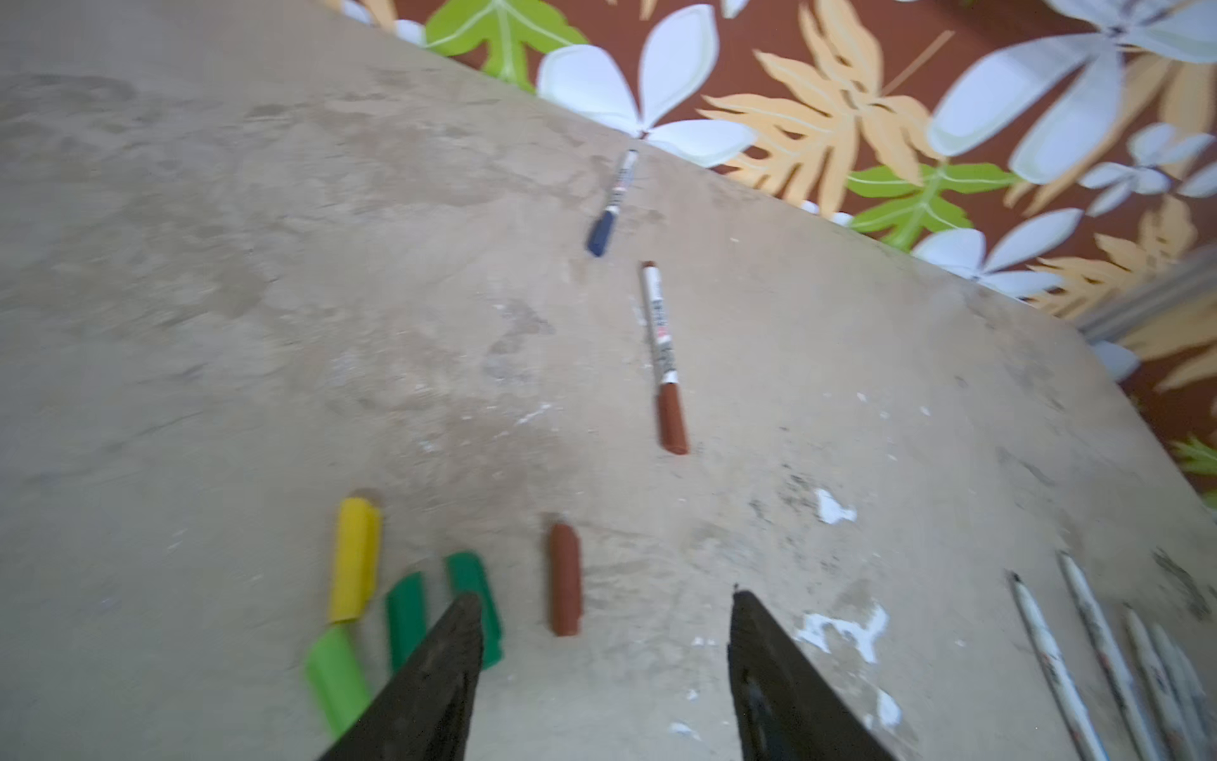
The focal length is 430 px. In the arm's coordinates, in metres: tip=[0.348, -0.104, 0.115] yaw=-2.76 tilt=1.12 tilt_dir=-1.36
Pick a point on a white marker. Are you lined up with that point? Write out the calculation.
White marker: at (1075, 715)
Spot straight below the gripper: (512, 662)
Gap right in the picture ≈ 0.334 m
Gap up in the picture ≈ -0.019 m
Picture right, in the arm's axes = (cos(yaw), sin(yaw)) = (cos(-2.76), sin(-2.76)) = (-0.928, -0.372)
Picture up, in the arm's axes = (-sin(yaw), cos(yaw)) = (0.372, -0.928)
Move = gap right · picture right + gap up · picture up = 0.334 · (-0.928, -0.372) + (-0.019) · (0.372, -0.928) = (-0.317, -0.107) m
New position = tip + move = (0.348, -0.104) + (-0.317, -0.107) = (0.031, -0.211) m
Length of the move = √((-0.317)² + (-0.107)²) = 0.335 m
Lined up (within 0.02 m)? 0.335 ≥ 0.02, so no
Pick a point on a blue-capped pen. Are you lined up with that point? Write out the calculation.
Blue-capped pen: at (598, 241)
Spot straight below the gripper: (512, 662)
Gap right in the picture ≈ 0.028 m
Gap up in the picture ≈ 0.240 m
Picture right, in the arm's axes = (cos(yaw), sin(yaw)) = (cos(-2.76), sin(-2.76)) = (-0.928, -0.372)
Picture up, in the arm's axes = (-sin(yaw), cos(yaw)) = (0.372, -0.928)
Move = gap right · picture right + gap up · picture up = 0.028 · (-0.928, -0.372) + 0.240 · (0.372, -0.928) = (0.063, -0.233) m
New position = tip + move = (0.348, -0.104) + (0.063, -0.233) = (0.411, -0.337) m
Length of the move = √(0.063² + (-0.233)²) = 0.241 m
Lined up (within 0.02 m)? 0.241 ≥ 0.02, so no
